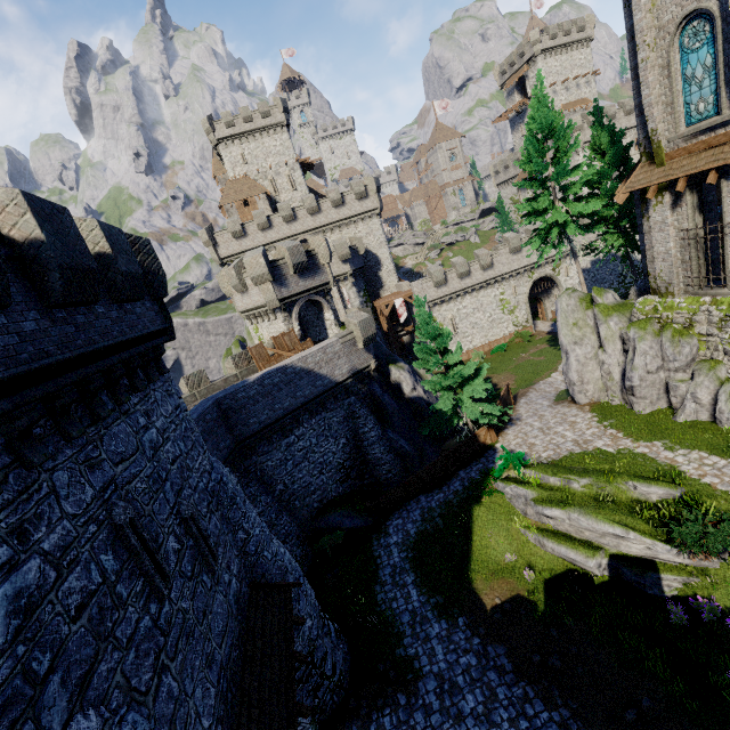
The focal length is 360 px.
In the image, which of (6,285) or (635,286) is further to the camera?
(635,286)

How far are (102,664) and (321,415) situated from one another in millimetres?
17506

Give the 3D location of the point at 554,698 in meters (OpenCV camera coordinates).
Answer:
(5.89, 10.35, 11.33)

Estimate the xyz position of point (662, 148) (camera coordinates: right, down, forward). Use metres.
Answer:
(13.46, -9.79, 16.53)

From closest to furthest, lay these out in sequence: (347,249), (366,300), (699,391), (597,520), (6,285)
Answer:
(6,285)
(597,520)
(699,391)
(347,249)
(366,300)

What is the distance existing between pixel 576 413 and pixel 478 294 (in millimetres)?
24412

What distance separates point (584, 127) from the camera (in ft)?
163

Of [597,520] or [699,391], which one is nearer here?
[597,520]

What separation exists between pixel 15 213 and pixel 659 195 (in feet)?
76.6

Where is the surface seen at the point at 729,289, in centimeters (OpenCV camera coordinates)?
(1608, -335, 1611)

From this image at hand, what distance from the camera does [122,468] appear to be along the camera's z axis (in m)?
7.32

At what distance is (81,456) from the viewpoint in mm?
6301

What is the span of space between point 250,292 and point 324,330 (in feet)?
21.1

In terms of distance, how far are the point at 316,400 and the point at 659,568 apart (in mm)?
16810

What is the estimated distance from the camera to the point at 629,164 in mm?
22938

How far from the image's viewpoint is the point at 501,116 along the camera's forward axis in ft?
223

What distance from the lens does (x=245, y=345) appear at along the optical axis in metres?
47.1

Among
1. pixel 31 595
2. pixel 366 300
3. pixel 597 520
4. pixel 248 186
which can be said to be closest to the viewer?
pixel 31 595

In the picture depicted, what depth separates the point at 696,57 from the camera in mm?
14477

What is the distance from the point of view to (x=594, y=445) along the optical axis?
18109 millimetres

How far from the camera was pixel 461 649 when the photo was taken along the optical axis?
1349cm

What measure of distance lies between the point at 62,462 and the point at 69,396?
1.06m

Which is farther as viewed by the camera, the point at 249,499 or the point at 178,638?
the point at 249,499
